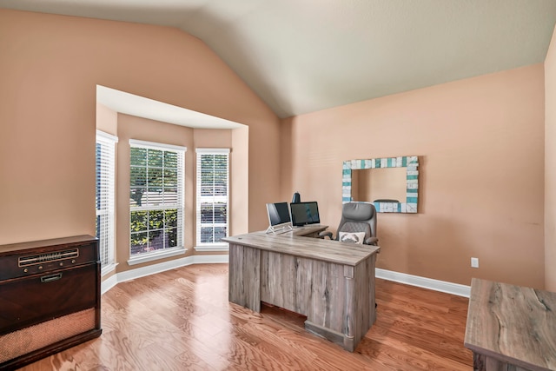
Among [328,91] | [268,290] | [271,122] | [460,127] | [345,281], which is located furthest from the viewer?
[271,122]

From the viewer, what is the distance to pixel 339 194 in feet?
13.8

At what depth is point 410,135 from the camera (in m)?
3.53

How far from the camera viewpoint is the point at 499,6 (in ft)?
7.66

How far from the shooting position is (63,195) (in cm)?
237

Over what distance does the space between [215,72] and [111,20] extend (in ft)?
4.43

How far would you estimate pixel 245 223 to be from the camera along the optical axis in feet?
14.1

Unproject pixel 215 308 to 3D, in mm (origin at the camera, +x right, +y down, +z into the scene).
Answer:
(-690, 1351, 2797)

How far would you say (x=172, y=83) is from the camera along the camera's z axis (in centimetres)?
324

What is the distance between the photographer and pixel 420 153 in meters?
3.45

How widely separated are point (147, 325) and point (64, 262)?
3.06 ft

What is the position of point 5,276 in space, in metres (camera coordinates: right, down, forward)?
(-2.00, 0.67, 1.88)

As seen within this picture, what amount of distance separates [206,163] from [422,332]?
379 centimetres

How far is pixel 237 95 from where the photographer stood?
409 cm

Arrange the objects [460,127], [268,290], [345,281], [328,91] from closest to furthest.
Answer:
[345,281] < [268,290] < [460,127] < [328,91]

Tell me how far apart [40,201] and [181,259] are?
2.37 m

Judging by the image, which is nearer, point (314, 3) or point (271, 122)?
point (314, 3)

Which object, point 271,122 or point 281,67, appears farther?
point 271,122

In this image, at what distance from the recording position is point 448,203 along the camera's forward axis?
3.26 m

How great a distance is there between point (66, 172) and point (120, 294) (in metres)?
1.66

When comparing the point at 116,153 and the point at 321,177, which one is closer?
the point at 116,153

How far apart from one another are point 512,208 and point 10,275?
4741 mm

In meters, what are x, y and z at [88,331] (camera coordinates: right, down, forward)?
(-1.66, 1.28, 2.24)
